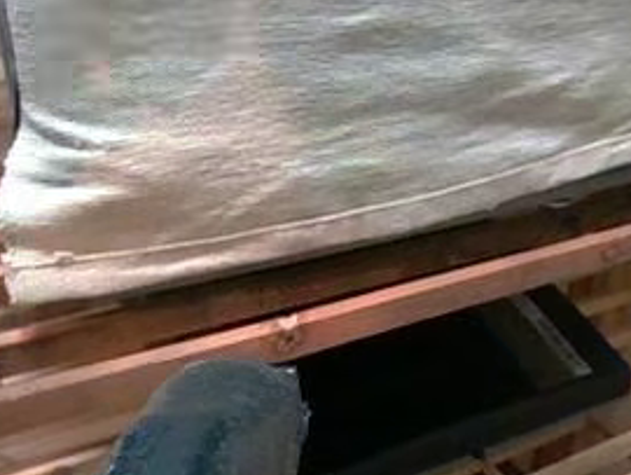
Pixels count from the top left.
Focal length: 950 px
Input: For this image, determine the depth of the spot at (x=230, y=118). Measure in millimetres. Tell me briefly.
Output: Measured from the camera, the spot at (x=230, y=118) is 315 mm away.
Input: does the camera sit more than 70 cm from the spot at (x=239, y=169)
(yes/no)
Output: No
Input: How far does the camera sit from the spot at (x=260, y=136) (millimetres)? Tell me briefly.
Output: Measured from the camera, the spot at (x=260, y=136) is 322 mm away.
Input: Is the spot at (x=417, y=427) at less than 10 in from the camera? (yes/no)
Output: No
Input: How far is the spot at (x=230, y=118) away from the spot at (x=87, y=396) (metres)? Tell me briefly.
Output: From the spot at (x=230, y=118) to the spot at (x=87, y=396) it is 0.102 m.
